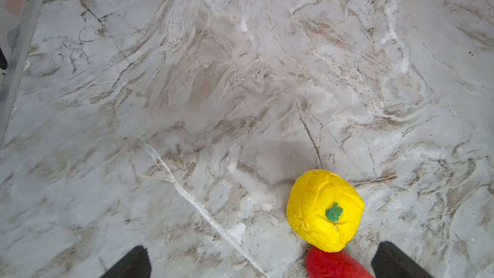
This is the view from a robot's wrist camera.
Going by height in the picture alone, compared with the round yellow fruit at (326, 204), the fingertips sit lower.
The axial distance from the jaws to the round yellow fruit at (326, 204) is 84 mm.
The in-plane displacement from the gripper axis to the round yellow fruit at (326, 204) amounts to 56 mm to the right and 53 mm down.
